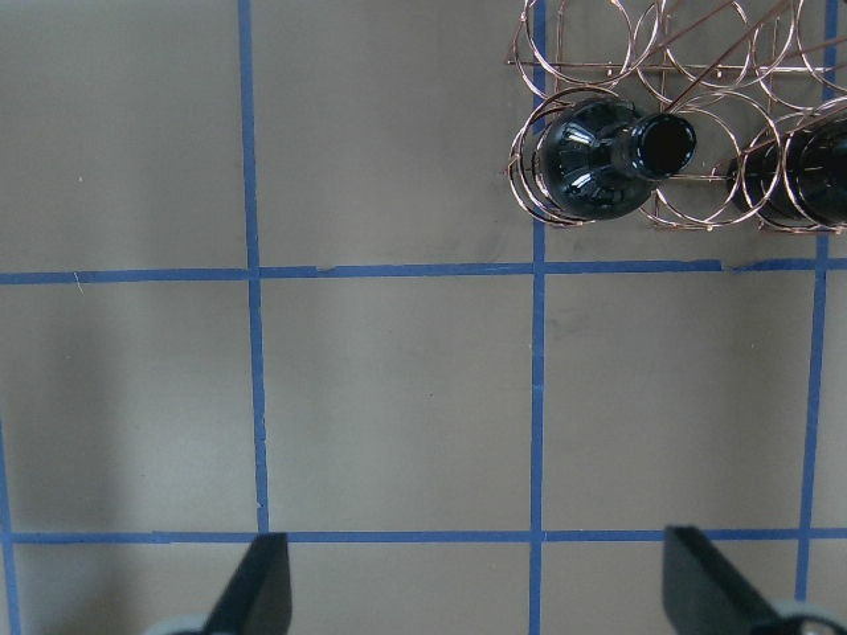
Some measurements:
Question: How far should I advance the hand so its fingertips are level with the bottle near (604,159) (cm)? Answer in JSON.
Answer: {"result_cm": 18.4}

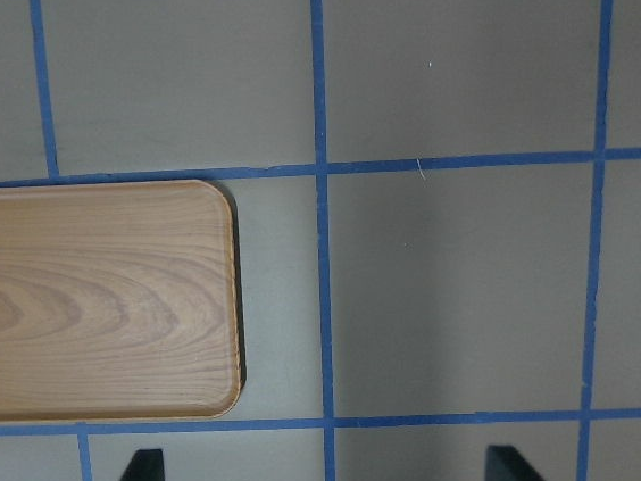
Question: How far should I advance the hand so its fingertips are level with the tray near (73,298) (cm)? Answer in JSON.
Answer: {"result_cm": 33.7}

